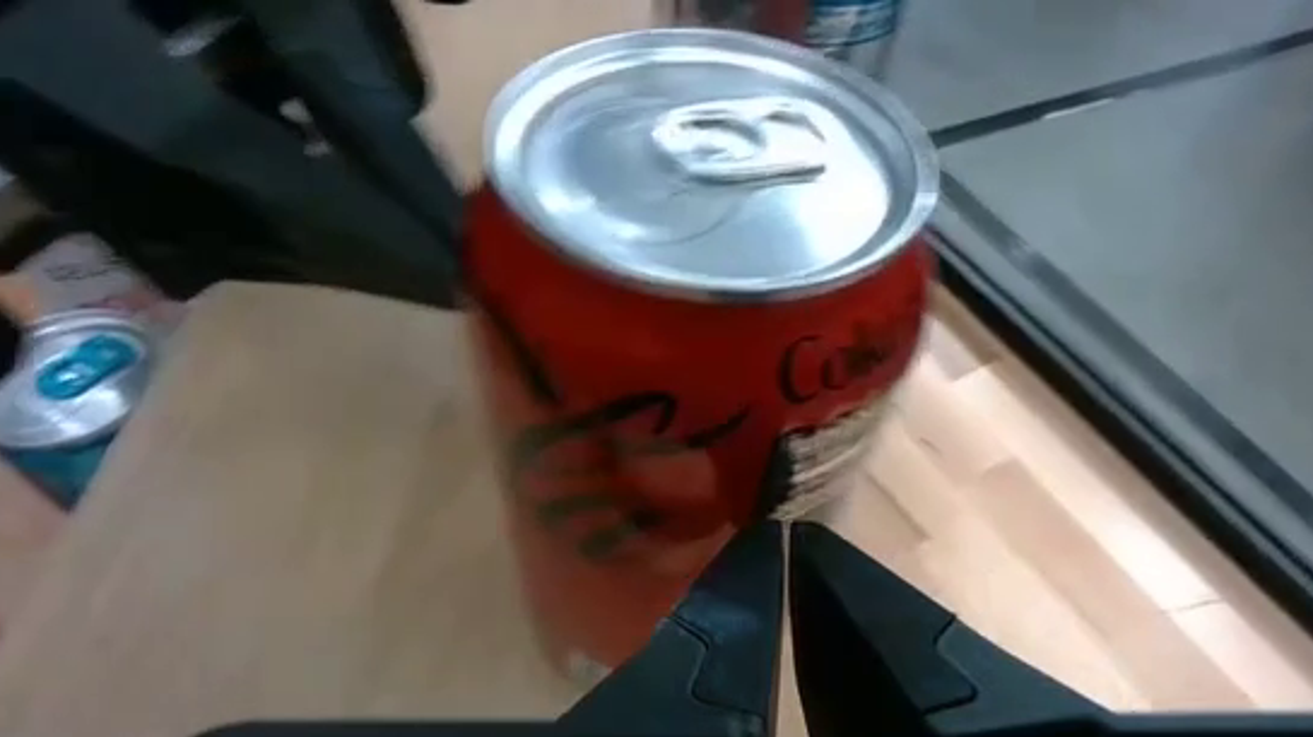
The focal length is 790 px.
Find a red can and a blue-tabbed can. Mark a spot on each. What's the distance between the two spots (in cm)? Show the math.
Red can: at (697, 256), depth ≈ 8.9 cm
Blue-tabbed can: at (56, 410), depth ≈ 22.0 cm
Gap across the image ≈ 18.7 cm
Depth gap = 22.0 - 8.9 = 13.1 cm
Total distance = √(gap across the image² + depth gap²) = √(18.7² + 13.1²) = 22.8 cm
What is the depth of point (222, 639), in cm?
17.3
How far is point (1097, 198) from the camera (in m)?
2.053
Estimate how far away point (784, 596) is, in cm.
8.7
